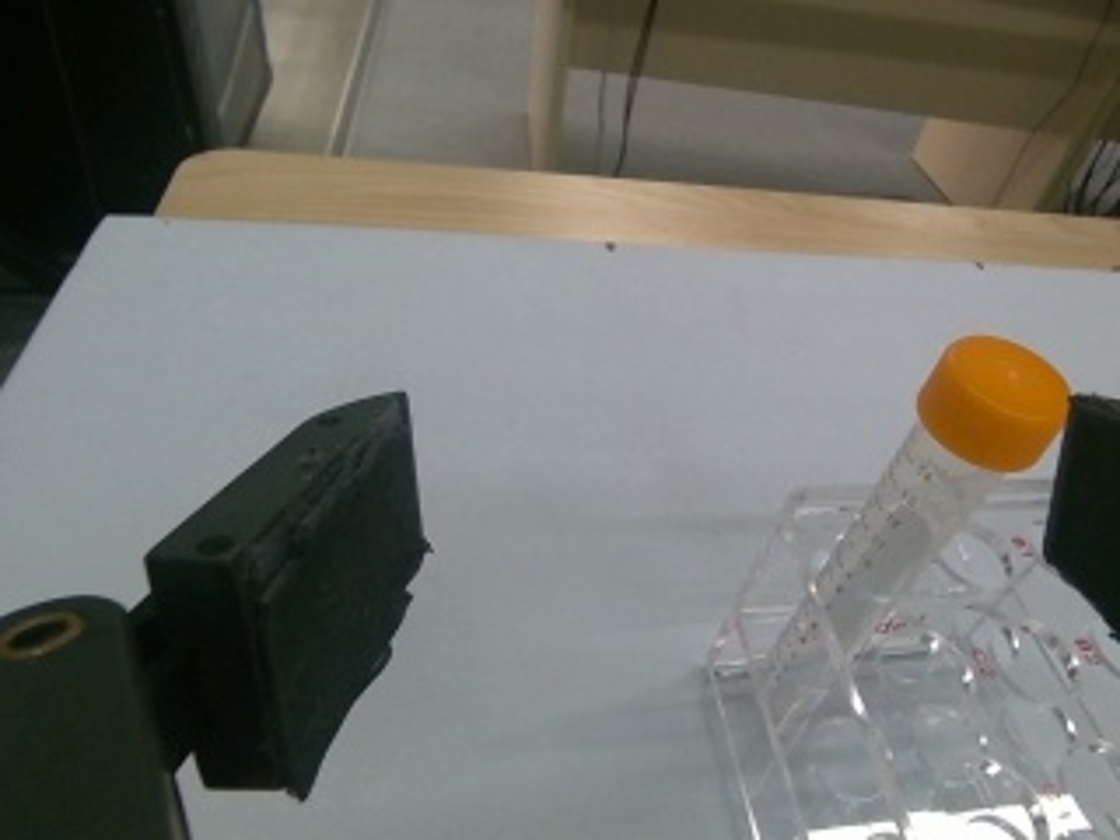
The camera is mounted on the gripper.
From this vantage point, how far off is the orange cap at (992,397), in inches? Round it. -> 4 in
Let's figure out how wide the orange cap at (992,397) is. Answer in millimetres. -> 20 mm
